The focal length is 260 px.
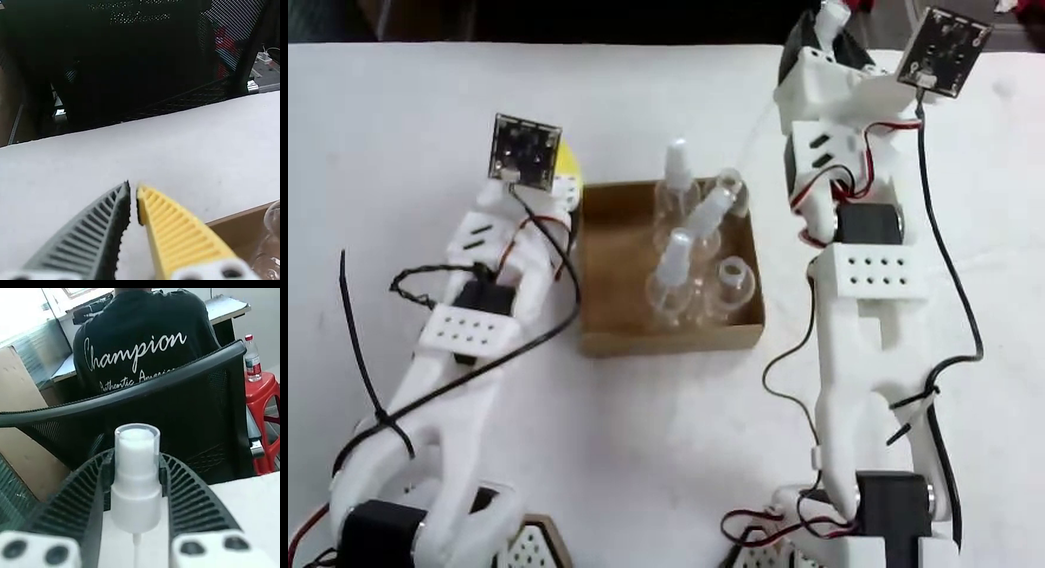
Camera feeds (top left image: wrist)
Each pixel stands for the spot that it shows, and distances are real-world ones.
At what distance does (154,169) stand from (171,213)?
254 mm

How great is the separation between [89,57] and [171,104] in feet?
0.81

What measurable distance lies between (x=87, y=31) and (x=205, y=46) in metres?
0.26

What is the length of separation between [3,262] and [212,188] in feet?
0.83

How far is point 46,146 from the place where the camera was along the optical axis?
43.8cm

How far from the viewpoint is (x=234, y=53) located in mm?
614

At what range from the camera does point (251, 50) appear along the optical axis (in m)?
0.61

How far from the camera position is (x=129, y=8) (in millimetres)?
489

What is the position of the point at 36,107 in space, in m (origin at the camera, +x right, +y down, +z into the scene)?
(-0.785, -0.250, 2.032)

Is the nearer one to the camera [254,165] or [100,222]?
[100,222]

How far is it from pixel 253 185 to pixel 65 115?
57.3 centimetres

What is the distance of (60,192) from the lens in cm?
35.8

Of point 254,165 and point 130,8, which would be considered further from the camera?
point 130,8

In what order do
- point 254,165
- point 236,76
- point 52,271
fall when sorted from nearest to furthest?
point 52,271 → point 254,165 → point 236,76

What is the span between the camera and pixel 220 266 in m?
0.08

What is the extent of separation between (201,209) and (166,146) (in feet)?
0.40

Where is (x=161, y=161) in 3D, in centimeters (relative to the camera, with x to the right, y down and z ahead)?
(3.0, 3.1, 37.4)

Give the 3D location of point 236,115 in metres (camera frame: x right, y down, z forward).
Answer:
(0.159, -0.041, 0.430)

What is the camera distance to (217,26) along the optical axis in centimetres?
54.5

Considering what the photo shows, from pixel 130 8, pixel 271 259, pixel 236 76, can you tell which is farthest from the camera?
pixel 236 76

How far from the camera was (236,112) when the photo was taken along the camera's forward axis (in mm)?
435

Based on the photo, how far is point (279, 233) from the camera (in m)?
0.17

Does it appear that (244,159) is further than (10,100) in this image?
No
